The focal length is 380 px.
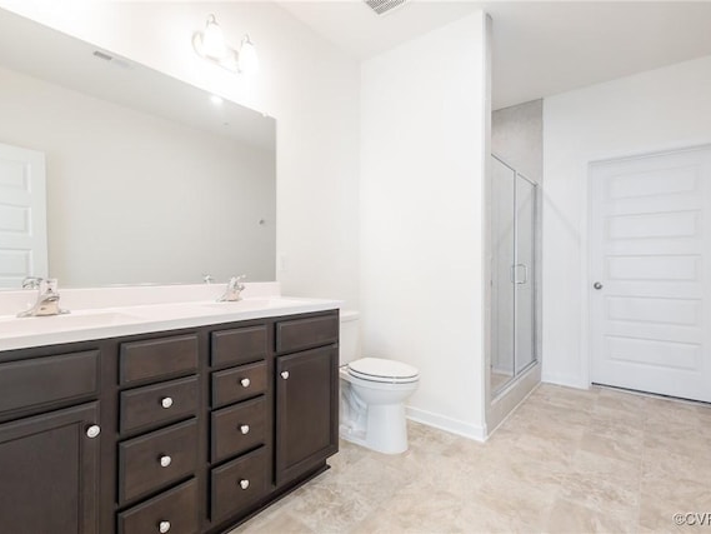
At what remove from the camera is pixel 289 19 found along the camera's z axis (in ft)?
7.74

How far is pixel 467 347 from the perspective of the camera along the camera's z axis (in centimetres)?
239

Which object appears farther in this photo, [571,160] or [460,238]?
[571,160]

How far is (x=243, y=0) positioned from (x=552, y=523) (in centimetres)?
293

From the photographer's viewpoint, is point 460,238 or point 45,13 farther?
point 460,238

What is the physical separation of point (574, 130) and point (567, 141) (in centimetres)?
10

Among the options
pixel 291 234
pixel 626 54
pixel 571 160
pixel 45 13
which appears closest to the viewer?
pixel 45 13

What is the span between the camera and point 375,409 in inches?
86.0

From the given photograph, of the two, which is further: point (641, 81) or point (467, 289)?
point (641, 81)

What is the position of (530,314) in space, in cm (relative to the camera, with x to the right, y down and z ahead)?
(157, 43, 341)

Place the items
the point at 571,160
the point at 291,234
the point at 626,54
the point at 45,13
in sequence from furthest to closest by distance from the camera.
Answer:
the point at 571,160, the point at 626,54, the point at 291,234, the point at 45,13

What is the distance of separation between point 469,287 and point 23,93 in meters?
2.31

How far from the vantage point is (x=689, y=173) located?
2958 mm

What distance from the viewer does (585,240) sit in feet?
10.8

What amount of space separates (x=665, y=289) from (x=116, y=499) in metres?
3.77

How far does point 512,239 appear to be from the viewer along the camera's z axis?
312cm

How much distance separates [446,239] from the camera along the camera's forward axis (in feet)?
8.14

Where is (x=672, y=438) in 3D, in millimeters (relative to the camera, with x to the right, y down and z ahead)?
(1931, 1043, 2325)

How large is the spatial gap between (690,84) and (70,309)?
422cm

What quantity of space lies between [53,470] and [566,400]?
10.6 ft

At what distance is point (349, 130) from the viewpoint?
2.83 meters

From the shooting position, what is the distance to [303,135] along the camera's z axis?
246 centimetres

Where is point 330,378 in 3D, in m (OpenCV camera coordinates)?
(-0.13, 0.55, 1.87)
